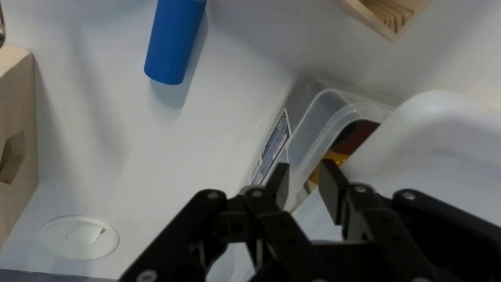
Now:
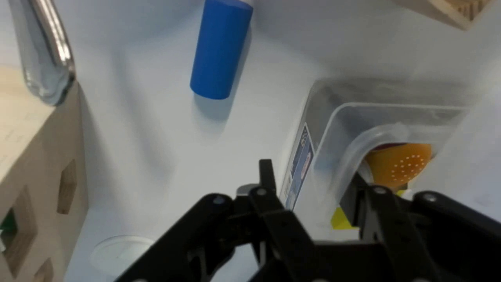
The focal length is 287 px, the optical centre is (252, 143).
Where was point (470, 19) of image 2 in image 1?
[395, 32]
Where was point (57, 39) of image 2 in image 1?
out of view
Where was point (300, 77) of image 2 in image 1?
[254, 72]
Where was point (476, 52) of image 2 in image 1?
[416, 66]
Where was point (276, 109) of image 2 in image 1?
[230, 101]
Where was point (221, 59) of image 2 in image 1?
[174, 46]
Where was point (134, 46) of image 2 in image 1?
[91, 25]
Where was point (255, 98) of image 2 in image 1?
[211, 89]
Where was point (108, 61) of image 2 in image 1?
[64, 37]
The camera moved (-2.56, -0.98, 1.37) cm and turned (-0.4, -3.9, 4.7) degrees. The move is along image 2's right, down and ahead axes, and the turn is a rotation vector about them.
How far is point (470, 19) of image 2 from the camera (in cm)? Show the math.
In image 1: (395, 32)
Lens distortion: small
With the camera's turn undone = (395, 32) rotated by (0.4, 3.9, -4.7) degrees = (411, 13)
Disparity in x = 411 − 470 = -59 px
Pixels from centre = 411 − 252 = 159 px
Depth = (focal length × move right − pixels from centre × move ahead) / disparity = (287 × (-2.56) − 159 × 1.37) / (-59) = (-734.72 − 217.83) / (-59) = -952.55 / (-59) = 16.1 cm
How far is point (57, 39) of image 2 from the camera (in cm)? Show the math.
In image 1: out of view, so can't triangulate
Depth by eye ≈ 9.5 cm
